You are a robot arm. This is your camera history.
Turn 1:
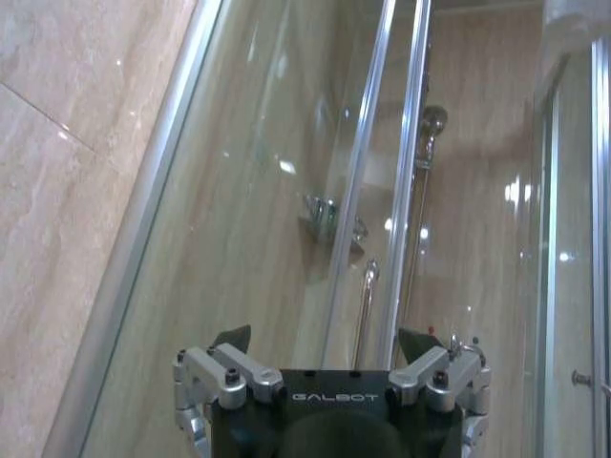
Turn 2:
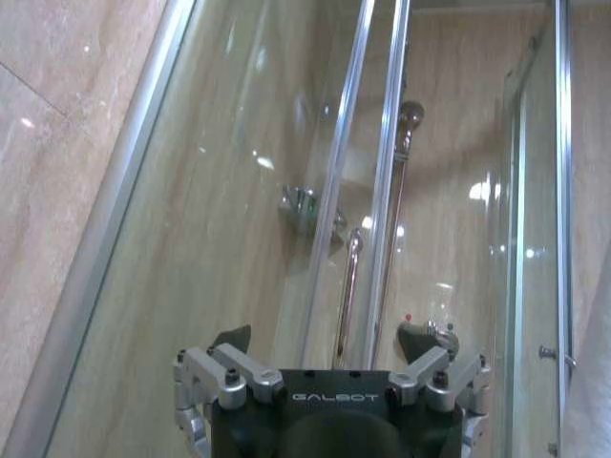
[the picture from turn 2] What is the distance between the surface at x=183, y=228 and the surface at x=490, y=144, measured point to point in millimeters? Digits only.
1101
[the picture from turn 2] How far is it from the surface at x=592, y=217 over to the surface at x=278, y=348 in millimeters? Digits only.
1100
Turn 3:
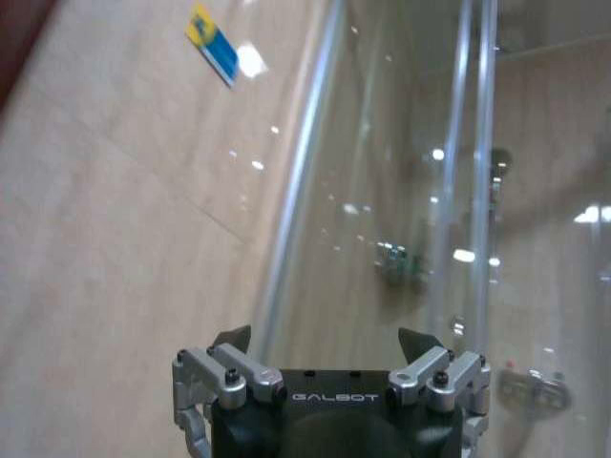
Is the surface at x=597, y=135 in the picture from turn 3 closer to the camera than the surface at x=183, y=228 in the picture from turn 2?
No.
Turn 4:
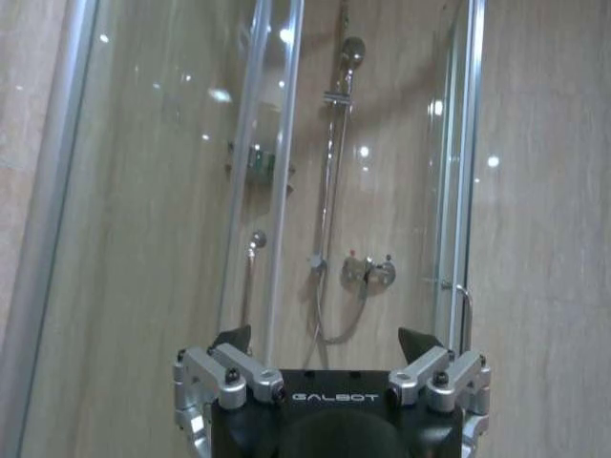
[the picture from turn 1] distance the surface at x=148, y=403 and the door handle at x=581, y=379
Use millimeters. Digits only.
826
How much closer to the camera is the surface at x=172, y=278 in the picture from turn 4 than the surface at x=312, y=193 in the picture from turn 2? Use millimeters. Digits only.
309
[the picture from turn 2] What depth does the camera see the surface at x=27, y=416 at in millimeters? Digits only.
410
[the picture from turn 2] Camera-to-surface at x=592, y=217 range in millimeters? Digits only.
1012
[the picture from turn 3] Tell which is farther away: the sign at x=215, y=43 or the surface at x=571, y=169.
surface at x=571, y=169
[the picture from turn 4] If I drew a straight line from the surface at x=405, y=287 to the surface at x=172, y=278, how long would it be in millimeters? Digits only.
773
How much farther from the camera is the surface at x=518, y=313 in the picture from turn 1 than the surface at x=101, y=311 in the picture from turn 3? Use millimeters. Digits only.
518
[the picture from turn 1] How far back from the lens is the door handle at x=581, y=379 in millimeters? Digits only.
600
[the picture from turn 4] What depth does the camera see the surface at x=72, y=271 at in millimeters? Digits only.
593
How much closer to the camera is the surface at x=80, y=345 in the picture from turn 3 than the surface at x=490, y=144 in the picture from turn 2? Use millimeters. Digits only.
734
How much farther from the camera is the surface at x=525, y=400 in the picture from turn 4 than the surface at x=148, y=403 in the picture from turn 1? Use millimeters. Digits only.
443
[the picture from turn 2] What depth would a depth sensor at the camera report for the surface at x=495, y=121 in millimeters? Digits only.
1178
